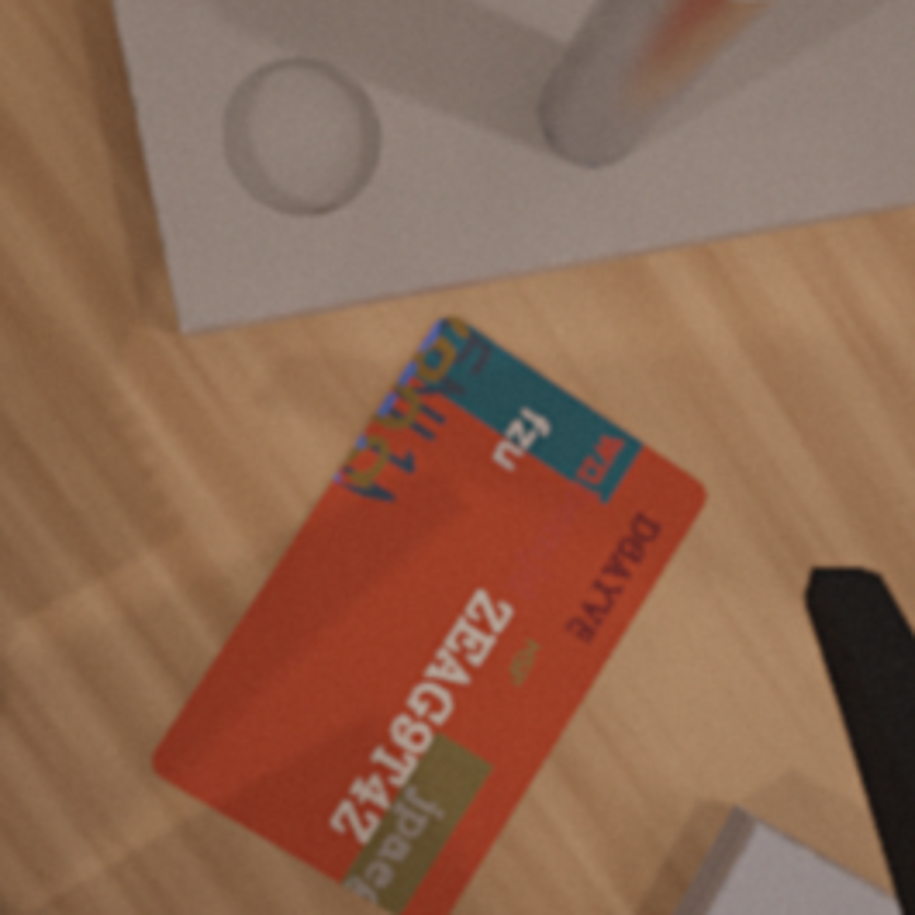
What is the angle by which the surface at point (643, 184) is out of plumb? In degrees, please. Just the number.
90
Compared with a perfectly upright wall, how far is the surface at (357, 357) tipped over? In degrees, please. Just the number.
90
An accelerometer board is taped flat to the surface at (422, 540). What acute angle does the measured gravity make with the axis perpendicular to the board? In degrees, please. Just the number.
0
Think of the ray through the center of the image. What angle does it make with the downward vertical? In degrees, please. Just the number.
7
